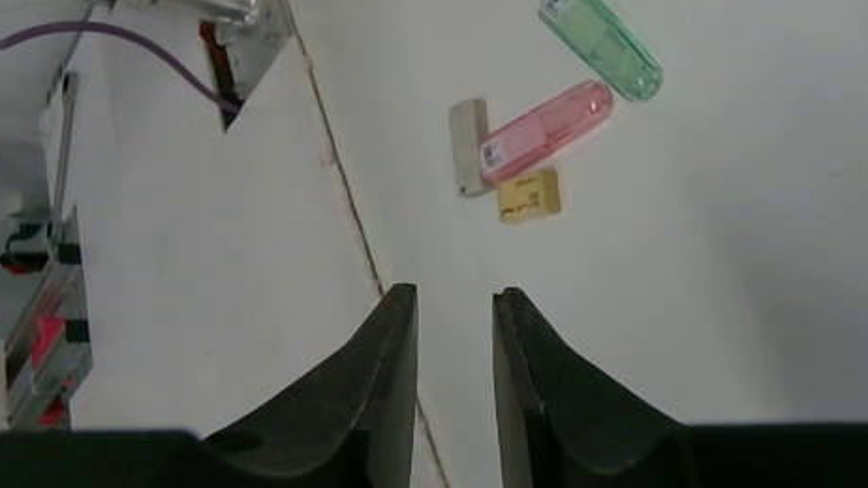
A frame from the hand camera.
Can you tell me which way the gripper should slide sideways to line up with the yellow eraser?
right
Horizontally in the frame, is the mint-green marker at 575,12 to the right or left of the hand?
right
Image-space vertical direction needed to move the pink marker at 521,143 onto the mint-green marker at 575,12: up or down?
up
Considering only the vertical axis of the image, is the mint-green marker at 575,12 down or up from the yellow eraser?
up
How should the gripper move laterally to back off from the pink marker at 521,143: to the right or to the left?
left
